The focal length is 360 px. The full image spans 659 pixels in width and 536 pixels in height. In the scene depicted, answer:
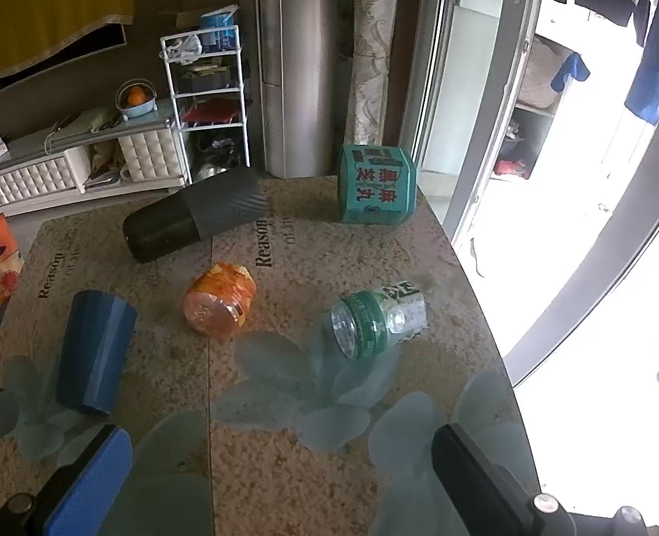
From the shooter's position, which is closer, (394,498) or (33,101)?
(394,498)

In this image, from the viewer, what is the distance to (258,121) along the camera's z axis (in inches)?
63.83

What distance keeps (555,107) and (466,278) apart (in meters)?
1.62

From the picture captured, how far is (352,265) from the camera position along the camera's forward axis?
44.4cm

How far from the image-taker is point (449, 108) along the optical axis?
147.9 cm

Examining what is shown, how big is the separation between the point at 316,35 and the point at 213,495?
1542mm

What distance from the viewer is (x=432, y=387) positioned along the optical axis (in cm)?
34.4

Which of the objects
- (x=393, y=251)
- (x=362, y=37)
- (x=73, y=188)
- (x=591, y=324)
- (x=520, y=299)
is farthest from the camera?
(x=73, y=188)

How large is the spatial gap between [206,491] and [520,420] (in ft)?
1.07

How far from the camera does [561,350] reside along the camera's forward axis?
2.107ft

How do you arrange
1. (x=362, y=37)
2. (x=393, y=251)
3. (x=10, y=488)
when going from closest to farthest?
(x=10, y=488)
(x=393, y=251)
(x=362, y=37)

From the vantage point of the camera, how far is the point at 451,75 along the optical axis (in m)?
1.35

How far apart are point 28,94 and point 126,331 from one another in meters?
2.19

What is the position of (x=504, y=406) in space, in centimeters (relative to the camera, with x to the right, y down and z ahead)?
(19.4, 14.0, 33.3)

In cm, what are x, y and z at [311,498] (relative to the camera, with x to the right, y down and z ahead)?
(-1.1, 19.6, 26.2)

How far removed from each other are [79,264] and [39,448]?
26.5 centimetres

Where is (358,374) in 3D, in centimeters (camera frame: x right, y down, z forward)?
(3.0, 10.5, 34.7)

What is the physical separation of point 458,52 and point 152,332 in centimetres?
155.0

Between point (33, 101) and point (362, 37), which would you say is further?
point (33, 101)

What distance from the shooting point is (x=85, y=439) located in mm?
266

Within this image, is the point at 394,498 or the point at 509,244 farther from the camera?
the point at 509,244

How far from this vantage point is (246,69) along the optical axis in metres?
1.42

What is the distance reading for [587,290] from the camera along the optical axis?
1.816 ft
